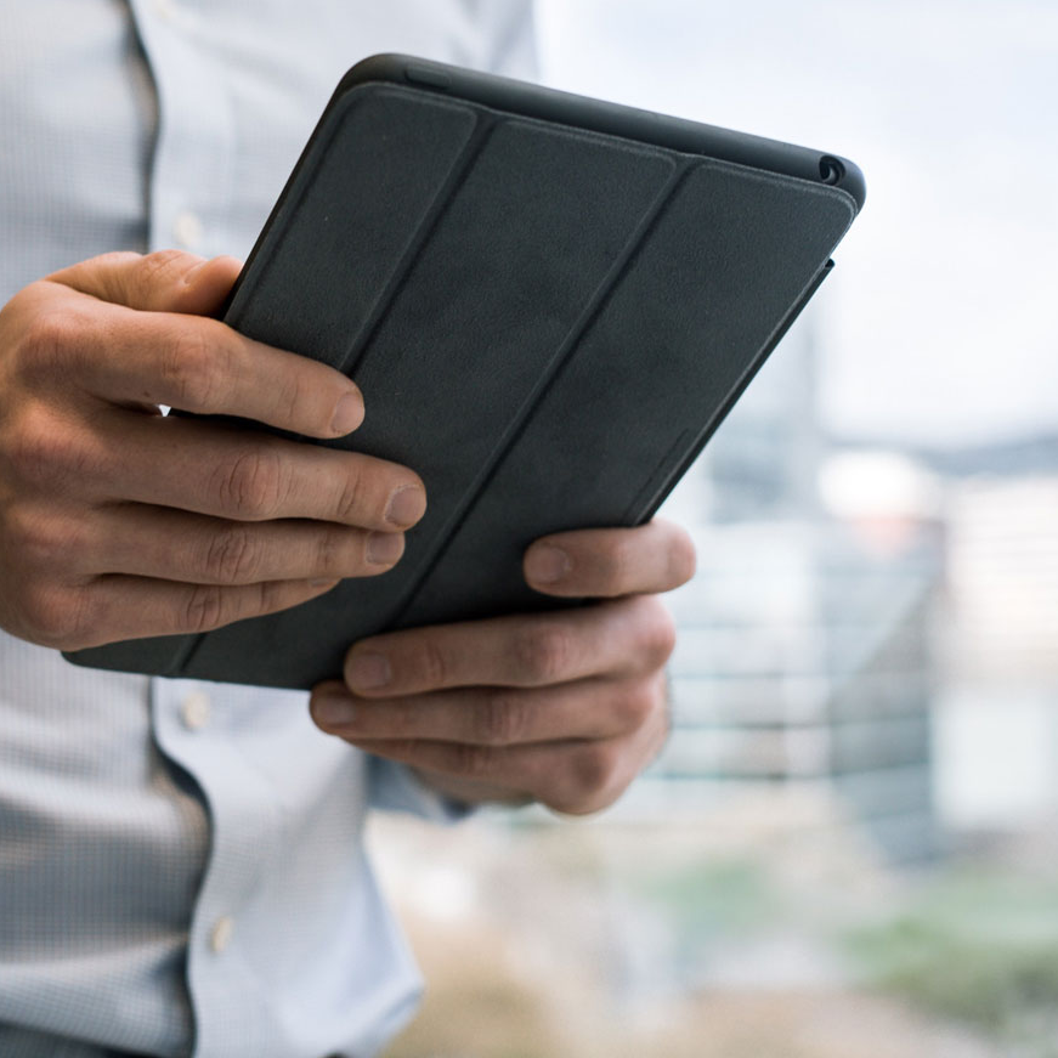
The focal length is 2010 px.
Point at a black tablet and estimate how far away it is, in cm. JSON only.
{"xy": [511, 323], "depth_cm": 58.6}
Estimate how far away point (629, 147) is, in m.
0.556
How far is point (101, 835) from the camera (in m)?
0.789
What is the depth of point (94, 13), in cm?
87.3
